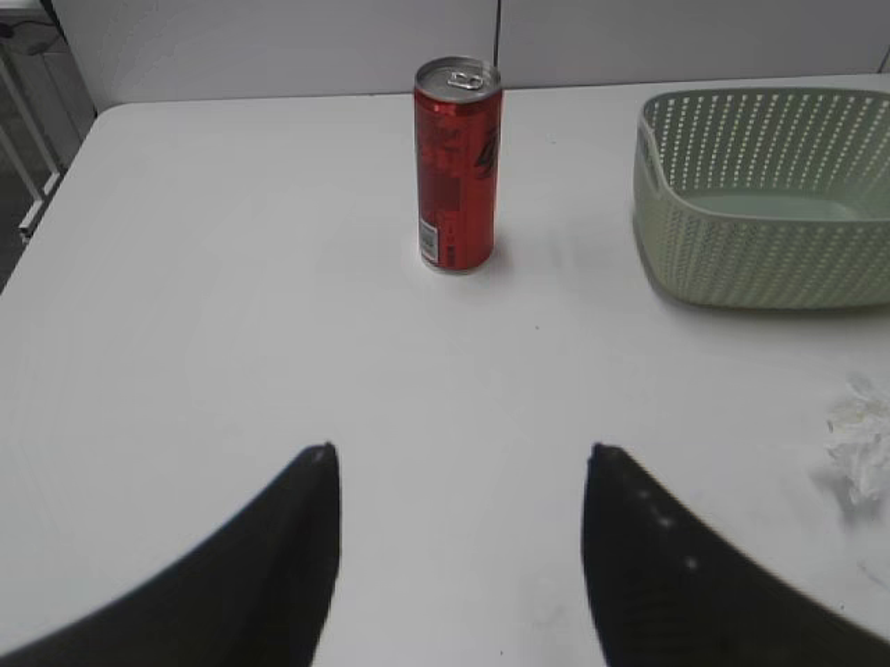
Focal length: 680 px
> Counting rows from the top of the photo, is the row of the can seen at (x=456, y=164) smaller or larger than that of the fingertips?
smaller
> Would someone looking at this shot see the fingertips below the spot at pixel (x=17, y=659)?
no
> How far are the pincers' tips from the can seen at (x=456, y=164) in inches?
approx 13.1 inches
